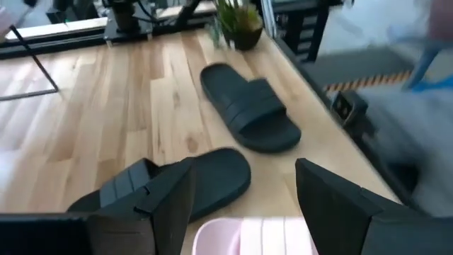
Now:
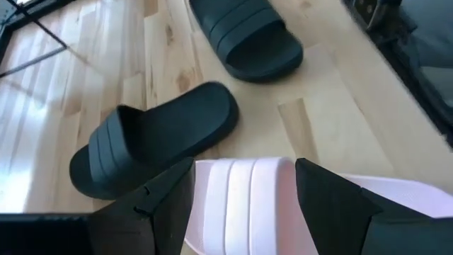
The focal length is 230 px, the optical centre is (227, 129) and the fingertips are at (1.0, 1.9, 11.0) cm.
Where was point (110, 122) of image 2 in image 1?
[132, 173]
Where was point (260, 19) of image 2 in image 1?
[269, 103]
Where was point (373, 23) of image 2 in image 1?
[347, 121]
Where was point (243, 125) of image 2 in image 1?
[252, 188]
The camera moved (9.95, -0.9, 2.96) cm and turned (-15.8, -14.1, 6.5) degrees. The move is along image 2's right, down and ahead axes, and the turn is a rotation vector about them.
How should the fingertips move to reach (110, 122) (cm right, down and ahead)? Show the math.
Same point in image 1: (132, 173)
Lens distortion: small
Without the rotation = (132, 173) rotated by (15.8, 14.1, -6.5) degrees = (196, 115)
Shift in x = 196 - 110 = 86 px
Pixels from centre = 196 - 227 = -31 px
Depth = (focal length * move right - pixels from centre * move ahead) / shift = (230 * 9.95 - (-31) * 2.96) / 86 = (2288.5 - (-91.76)) / 86 = 2380.26 / 86 = 27.7 cm
Right of the camera ~ -14.3 cm
Down from the camera ~ -0.9 cm
From the fingertips = (right, down, depth) - fingertips = (-14.3, -0.9, 27.7) - (1.0, 1.9, 11.0) = (-15.3, -2.8, 16.7) cm
Between the fingers? no
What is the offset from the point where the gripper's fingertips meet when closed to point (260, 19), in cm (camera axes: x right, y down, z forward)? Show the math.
Same point in image 1: (269, 103)
Lens distortion: small
Without the rotation = (269, 103) rotated by (15.8, 14.1, -6.5) degrees = (330, 20)
Shift in x = 330 - 260 = 70 px
Pixels from centre = 330 - 227 = 103 px
Depth = (focal length * move right - pixels from centre * move ahead) / shift = (230 * 9.95 - 103 * 2.96) / 70 = (2288.5 - 304.88) / 70 = 1983.62 / 70 = 28.3 cm
Right of the camera = (x - centre x) * depth / focal length = (260 - 227) * 28.3 / 230 = 4.1 cm
Down from the camera = (y - centre y) * depth / focal length = (19 - 129) * 28.3 / 230 = -13.5 cm
From the fingertips = (right, down, depth) - fingertips = (4.1, -13.5, 28.3) - (1.0, 1.9, 11.0) = (3.1, -15.4, 17.3) cm
Between the fingers? no
